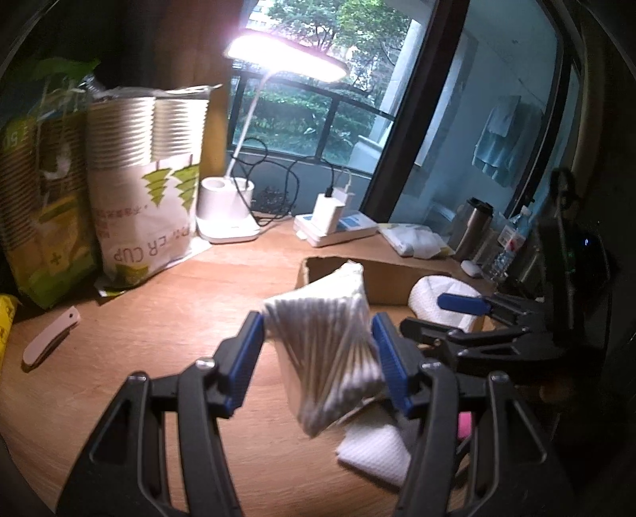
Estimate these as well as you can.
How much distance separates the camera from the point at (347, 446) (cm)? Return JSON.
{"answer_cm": 16.7}
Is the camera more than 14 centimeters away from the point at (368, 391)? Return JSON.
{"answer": false}
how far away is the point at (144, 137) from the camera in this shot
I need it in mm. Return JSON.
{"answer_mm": 171}
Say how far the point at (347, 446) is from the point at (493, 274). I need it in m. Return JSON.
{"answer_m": 0.586}
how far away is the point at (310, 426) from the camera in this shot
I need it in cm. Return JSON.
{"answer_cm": 10.1}
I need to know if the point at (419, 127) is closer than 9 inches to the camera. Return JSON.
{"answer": false}
